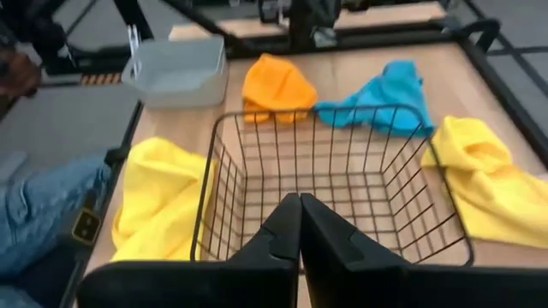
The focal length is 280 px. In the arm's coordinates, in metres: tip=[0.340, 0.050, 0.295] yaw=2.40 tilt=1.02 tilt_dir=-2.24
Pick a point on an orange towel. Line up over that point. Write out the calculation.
Orange towel: at (278, 90)
Spot straight below the gripper: below the image
Error right in the image ≈ -0.035 m
Error up in the image ≈ 0.355 m
Image right, in the arm's axes = (cos(yaw), sin(yaw)) = (cos(2.40), sin(2.40)) = (-0.737, 0.675)
Image up, in the arm's axes = (-sin(yaw), cos(yaw)) = (-0.675, -0.737)
Move = error right * image right + error up * image up = -0.035 * (-0.737, 0.675) + 0.355 * (-0.675, -0.737) = (-0.214, -0.285) m
Goal = tip + move = (0.340, 0.050) + (-0.214, -0.285) = (0.126, -0.235) m
Length of the move = sqrt((-0.214)^2 + (-0.285)^2) = 0.356 m
Lined up before moving (within 0.02 m)? 0.356 >= 0.02, so no
